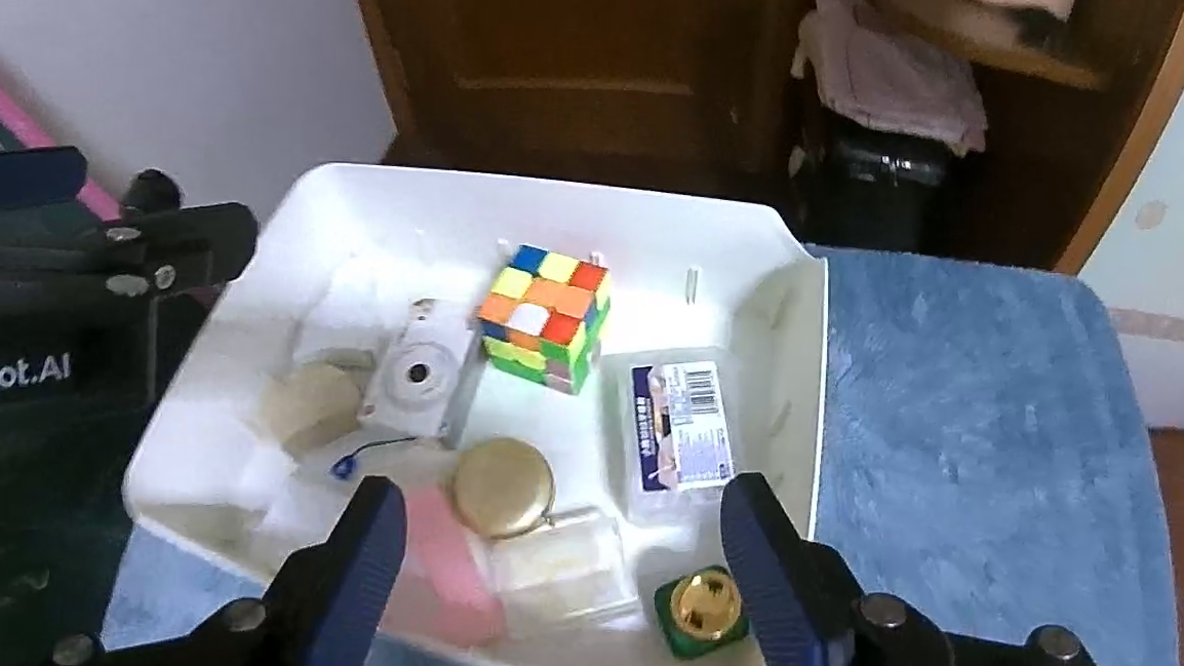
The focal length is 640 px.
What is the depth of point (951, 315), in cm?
36.0
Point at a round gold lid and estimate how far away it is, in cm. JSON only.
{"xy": [505, 483], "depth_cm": 31.7}
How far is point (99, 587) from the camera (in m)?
0.398
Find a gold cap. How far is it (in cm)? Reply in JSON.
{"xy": [699, 606], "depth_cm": 24.6}
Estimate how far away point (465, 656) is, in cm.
20.7
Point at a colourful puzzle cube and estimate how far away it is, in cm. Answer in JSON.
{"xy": [545, 328], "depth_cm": 32.0}
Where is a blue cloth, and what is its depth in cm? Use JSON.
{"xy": [969, 417], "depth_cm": 31.9}
